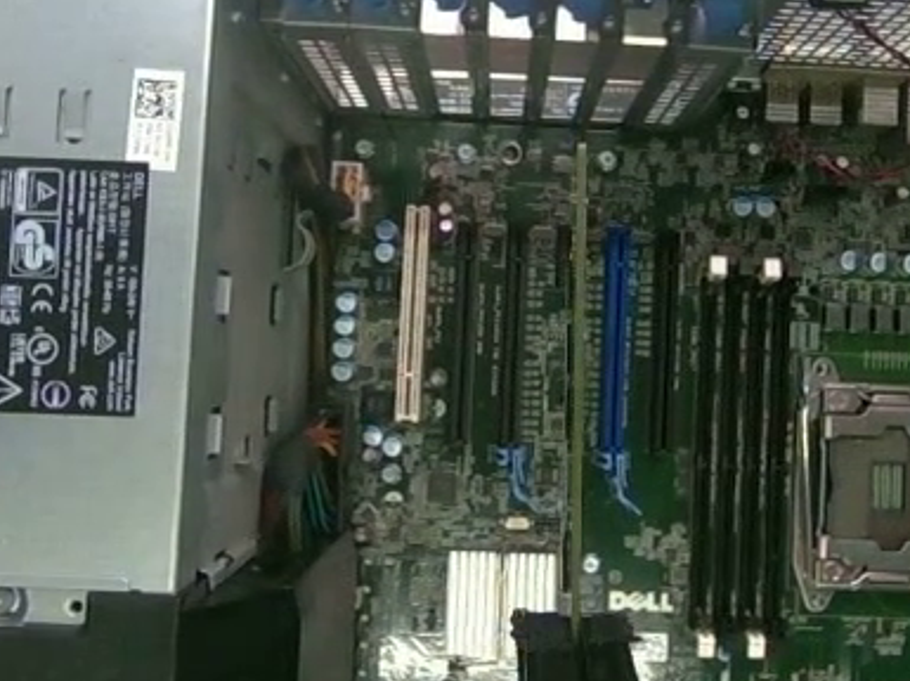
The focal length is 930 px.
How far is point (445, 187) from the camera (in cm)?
38.4
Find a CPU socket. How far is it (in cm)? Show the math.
Pixel: (889, 516)
Edges: (888, 588), (892, 385)
Apparent size = √((892 − 888)² + (588 − 385)²) = 203 px
True size ≈ 8.2 cm
Distance from the camera = focal length × true size / apparent size = 930 × 8.2 / 203 = 37.6 cm
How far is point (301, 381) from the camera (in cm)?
36.2
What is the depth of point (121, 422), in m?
0.23
